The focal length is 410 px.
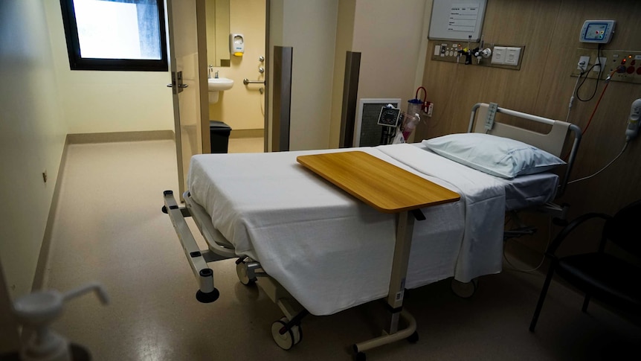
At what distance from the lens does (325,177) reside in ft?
6.11

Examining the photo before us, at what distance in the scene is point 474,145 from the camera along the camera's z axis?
2340 mm

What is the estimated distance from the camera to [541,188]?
2.24 metres

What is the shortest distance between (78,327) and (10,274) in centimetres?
43

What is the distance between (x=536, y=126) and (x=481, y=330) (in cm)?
137

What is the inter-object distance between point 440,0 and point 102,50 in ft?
12.6

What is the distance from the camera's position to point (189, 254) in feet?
5.34

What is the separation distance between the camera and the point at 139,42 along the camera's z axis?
489 cm

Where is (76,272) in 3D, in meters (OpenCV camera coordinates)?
(-1.46, 0.55, 2.43)

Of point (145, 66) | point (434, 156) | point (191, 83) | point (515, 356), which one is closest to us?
point (515, 356)

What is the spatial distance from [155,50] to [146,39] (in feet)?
0.50

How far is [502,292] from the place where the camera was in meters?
2.51

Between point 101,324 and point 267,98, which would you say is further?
point 267,98

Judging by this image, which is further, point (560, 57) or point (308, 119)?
point (308, 119)

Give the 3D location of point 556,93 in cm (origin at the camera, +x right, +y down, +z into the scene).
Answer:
(146, -54, 251)

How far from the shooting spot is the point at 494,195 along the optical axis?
6.58ft

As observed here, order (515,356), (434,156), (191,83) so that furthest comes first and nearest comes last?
(191,83)
(434,156)
(515,356)

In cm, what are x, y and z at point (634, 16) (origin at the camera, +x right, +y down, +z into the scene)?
(164, -85, 212)

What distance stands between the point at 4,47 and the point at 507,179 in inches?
109

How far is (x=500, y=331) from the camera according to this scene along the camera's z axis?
2148 mm

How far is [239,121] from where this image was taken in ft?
17.8

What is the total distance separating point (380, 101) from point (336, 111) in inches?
14.7

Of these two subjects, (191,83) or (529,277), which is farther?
(191,83)
